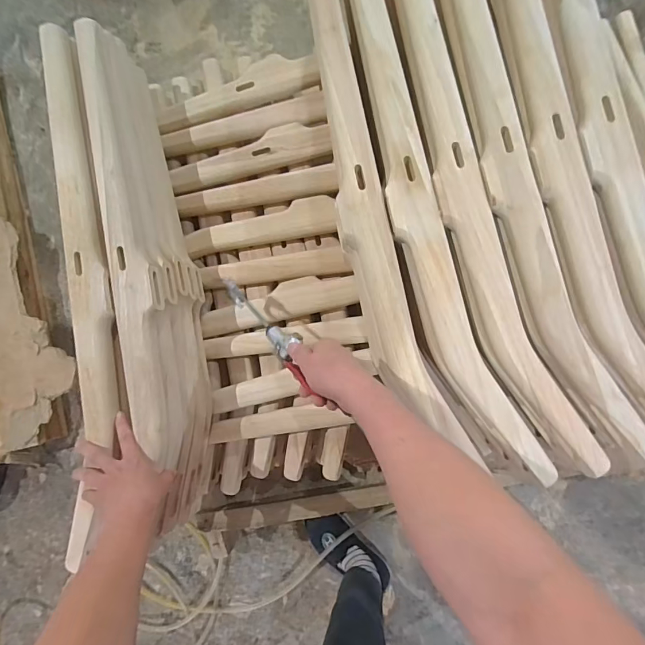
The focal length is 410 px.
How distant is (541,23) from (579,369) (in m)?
0.43

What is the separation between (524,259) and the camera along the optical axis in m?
0.51

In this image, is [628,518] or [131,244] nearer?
[131,244]

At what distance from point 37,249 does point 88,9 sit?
0.67 m

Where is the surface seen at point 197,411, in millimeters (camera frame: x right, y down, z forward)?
(-197, 140, 644)

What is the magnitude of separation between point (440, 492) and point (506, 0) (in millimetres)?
616

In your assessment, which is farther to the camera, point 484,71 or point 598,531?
point 598,531

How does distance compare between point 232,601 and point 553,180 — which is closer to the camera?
point 553,180

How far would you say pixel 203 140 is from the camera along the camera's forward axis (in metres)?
0.74

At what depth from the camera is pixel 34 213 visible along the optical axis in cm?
110.7

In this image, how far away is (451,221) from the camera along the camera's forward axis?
0.52 metres

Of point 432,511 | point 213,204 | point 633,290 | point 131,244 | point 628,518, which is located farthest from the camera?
point 628,518

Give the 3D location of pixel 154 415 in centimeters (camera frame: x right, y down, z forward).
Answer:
(-23.0, 12.7, 55.7)

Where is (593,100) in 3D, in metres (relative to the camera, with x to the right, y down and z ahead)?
(0.333, -0.272, 0.500)

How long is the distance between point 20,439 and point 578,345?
111.9 cm

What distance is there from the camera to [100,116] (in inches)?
22.85

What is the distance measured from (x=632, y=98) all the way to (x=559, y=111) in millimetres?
477

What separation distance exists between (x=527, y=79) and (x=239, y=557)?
3.591 ft

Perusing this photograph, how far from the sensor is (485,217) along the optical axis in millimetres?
513

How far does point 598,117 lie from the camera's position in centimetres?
50.0

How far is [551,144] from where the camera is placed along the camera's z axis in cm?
50.9

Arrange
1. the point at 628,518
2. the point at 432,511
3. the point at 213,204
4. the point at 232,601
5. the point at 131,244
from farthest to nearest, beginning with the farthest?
the point at 232,601
the point at 628,518
the point at 213,204
the point at 131,244
the point at 432,511

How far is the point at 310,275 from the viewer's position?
0.71 meters
